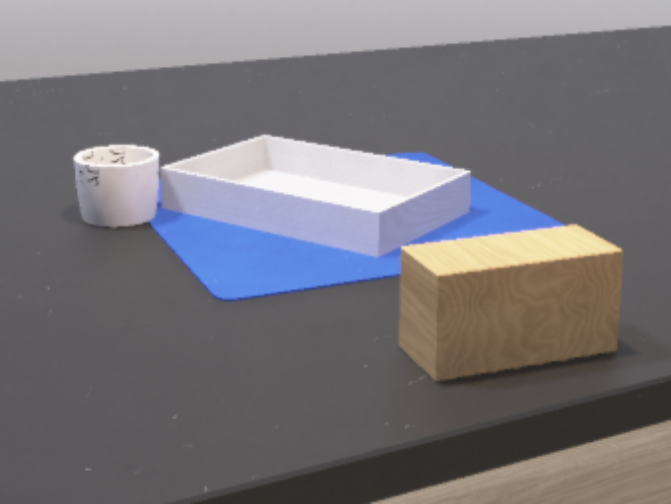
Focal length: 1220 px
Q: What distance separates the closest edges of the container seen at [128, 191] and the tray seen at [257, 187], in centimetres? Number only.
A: 0.5
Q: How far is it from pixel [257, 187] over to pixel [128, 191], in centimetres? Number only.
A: 9.7
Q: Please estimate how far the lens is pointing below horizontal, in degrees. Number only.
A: 19
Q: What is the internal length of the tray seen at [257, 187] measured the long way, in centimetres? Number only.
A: 19.7
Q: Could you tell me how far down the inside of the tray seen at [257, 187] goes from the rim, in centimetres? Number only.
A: 3.0
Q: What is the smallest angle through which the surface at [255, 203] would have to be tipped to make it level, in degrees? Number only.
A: 90
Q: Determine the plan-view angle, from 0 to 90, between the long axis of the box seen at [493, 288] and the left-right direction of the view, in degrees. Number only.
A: 20
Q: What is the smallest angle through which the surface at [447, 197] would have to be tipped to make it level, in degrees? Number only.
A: 90
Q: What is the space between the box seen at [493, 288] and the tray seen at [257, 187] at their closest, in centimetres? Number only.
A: 14.4
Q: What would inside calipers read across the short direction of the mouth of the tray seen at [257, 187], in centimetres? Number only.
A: 12.5
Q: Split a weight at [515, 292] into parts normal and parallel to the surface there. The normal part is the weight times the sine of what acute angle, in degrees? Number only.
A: 0
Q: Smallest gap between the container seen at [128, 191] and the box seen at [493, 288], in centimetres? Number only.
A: 28.9
